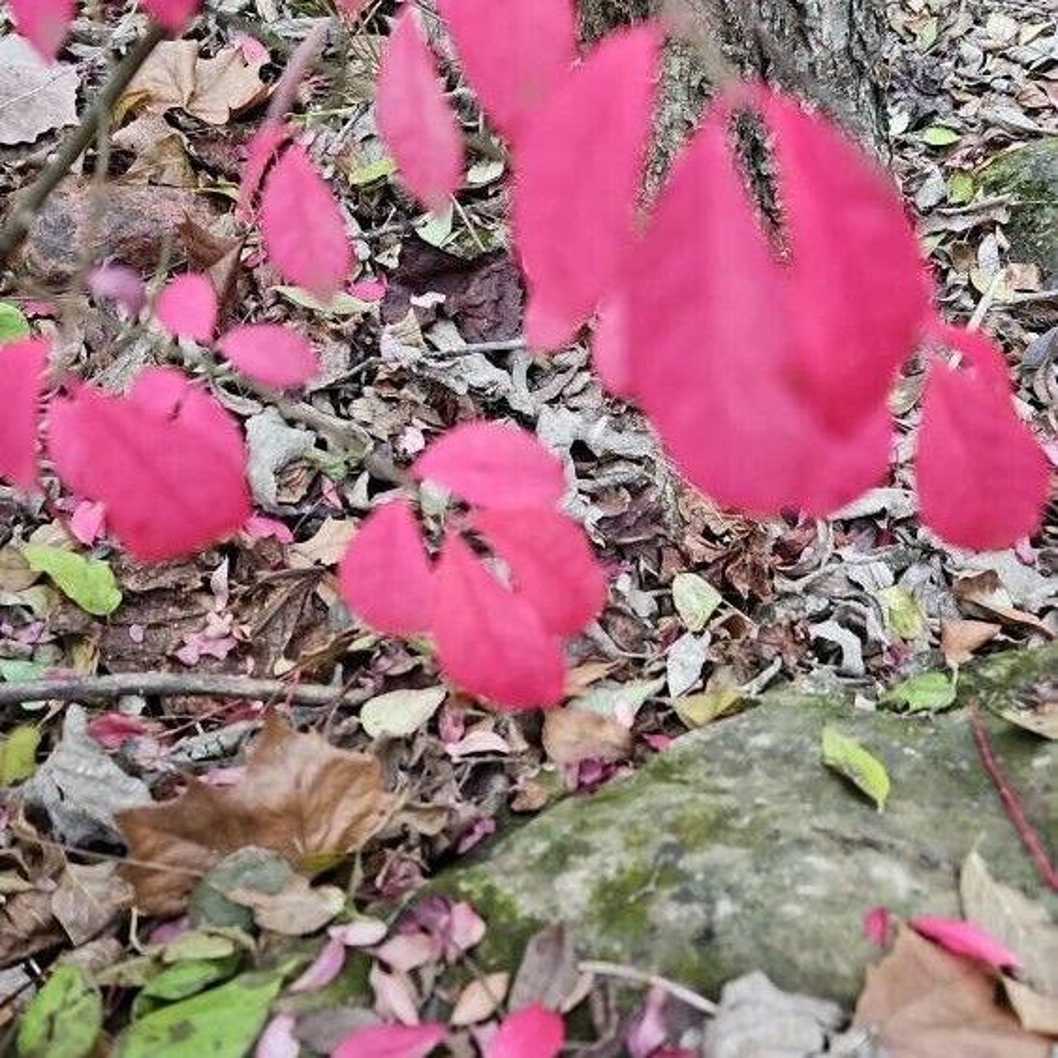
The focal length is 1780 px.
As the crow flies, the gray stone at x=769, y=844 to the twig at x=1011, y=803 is ten centimetres.
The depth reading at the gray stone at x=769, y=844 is sixty-eight centimetres.
